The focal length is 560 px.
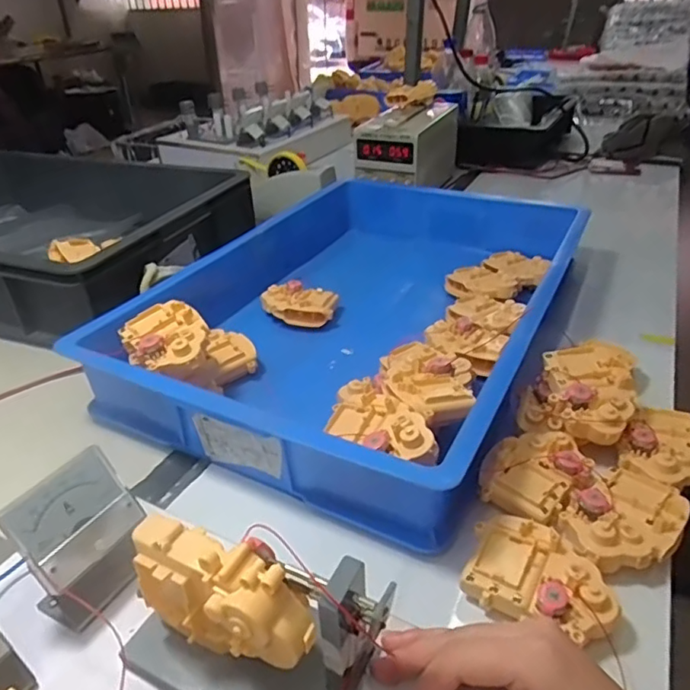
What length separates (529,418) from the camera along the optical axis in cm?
52.1

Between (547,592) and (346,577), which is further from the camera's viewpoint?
(547,592)

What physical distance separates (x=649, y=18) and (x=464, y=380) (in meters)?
2.403

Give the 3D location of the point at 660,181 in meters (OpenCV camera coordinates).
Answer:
(0.645, -0.334, 1.141)

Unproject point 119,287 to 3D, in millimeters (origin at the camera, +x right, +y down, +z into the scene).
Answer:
(-269, -69, 668)

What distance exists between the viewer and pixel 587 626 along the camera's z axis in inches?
13.90

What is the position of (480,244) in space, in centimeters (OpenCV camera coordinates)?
(21.0, -15.6, 86.8)

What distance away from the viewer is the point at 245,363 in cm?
61.5

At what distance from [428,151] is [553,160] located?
0.293 meters

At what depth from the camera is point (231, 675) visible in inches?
11.43

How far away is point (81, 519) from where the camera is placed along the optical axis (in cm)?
32.3

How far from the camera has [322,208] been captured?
91.0 cm

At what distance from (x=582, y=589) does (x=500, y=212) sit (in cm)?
59.8

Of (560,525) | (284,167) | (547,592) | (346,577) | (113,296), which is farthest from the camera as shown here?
(284,167)

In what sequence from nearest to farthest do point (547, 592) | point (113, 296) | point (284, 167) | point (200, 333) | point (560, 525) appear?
point (547, 592) < point (560, 525) < point (200, 333) < point (113, 296) < point (284, 167)

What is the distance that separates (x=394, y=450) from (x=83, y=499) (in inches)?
8.67

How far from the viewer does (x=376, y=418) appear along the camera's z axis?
46.9cm

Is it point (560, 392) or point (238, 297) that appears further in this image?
point (238, 297)

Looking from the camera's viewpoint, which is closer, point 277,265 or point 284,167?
point 277,265

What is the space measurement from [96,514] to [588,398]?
1.301ft

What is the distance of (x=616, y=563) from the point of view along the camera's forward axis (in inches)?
15.72

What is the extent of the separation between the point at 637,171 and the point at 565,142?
24.8 cm

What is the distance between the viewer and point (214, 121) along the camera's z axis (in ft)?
4.241
